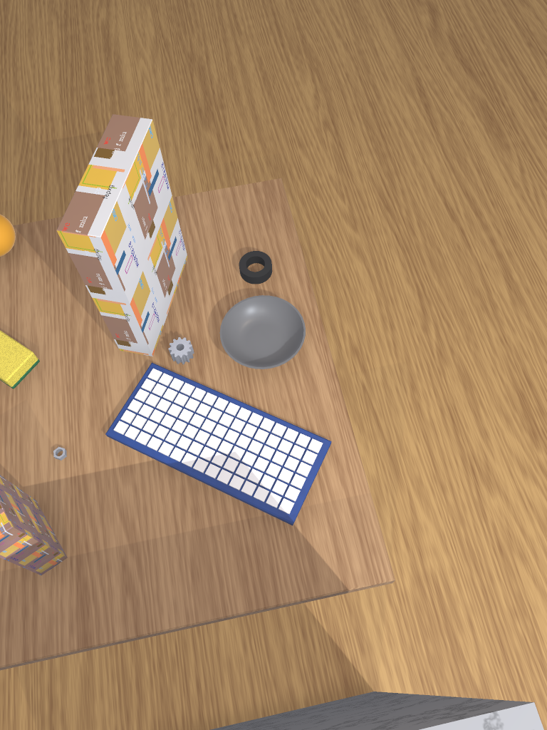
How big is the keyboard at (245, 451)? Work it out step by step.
True size ≈ 29.9 cm
Opposite edges: (130, 396), (312, 483)
Size in the image = sqrt((312 - 130)^2 + (483 - 396)^2) = 202 px
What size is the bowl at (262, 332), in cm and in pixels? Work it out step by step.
True size ≈ 13.1 cm
Opposite edges: (220, 332), (305, 332)
Size in the image = 305 - 220 = 85 px
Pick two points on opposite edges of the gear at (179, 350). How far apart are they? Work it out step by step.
True size ≈ 3.5 cm
Opposite edges: (170, 354), (191, 346)
Size in the image = sqrt((191 - 170)^2 + (354 - 346)^2) = 22 px
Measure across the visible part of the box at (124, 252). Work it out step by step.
True size ≈ 31.8 cm
Opposite edges: (97, 146), (150, 355)
Size in the image = sqrt((150 - 97)^2 + (355 - 146)^2) = 216 px
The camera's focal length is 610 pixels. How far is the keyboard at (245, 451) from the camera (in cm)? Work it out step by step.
Distance from the camera = focal length * true size / size in the image = 610 * 29.9 / 202 = 90.3 cm
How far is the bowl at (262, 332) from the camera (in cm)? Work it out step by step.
Distance from the camera = focal length * true size / size in the image = 610 * 13.1 / 85 = 94.0 cm
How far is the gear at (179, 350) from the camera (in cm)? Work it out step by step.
Distance from the camera = focal length * true size / size in the image = 610 * 3.5 / 22 = 97.0 cm
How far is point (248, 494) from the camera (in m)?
0.837
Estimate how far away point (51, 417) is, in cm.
91.8
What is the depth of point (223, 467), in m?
0.858
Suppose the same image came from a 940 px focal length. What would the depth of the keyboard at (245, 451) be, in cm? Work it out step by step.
Distance from the camera = focal length * true size / size in the image = 940 * 29.9 / 202 = 139.1 cm
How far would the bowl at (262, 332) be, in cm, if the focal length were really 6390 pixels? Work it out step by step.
Distance from the camera = focal length * true size / size in the image = 6390 * 13.1 / 85 = 984.8 cm
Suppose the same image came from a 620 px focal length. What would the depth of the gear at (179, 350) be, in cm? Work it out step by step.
Distance from the camera = focal length * true size / size in the image = 620 * 3.5 / 22 = 98.6 cm
